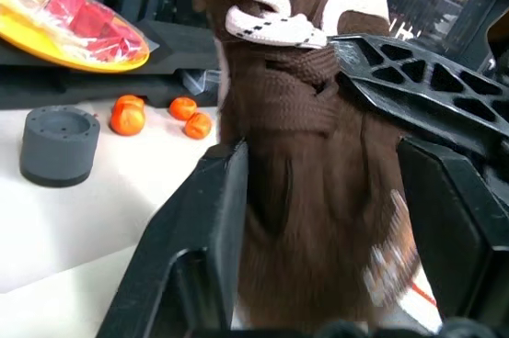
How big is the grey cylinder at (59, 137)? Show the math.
Actual size ~ 8.4 cm
Opposite edges: (52, 186), (65, 105)
Size in pixels = sqrt((65 - 52)**2 + (186 - 105)**2) = 82 px
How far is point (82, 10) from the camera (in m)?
0.43
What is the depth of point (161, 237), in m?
0.06
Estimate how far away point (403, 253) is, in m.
0.10
